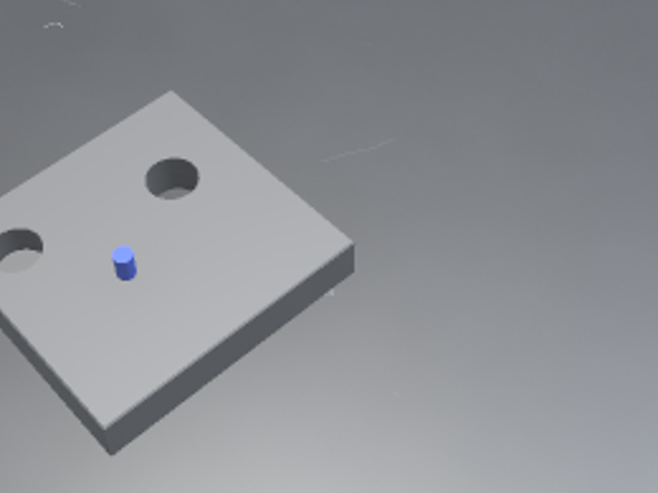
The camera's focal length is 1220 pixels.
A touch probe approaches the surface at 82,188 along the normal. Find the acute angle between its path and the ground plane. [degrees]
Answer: 90 degrees
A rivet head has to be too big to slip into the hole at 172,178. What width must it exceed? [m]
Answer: 0.015 m
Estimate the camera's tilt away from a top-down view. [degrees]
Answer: 37 degrees
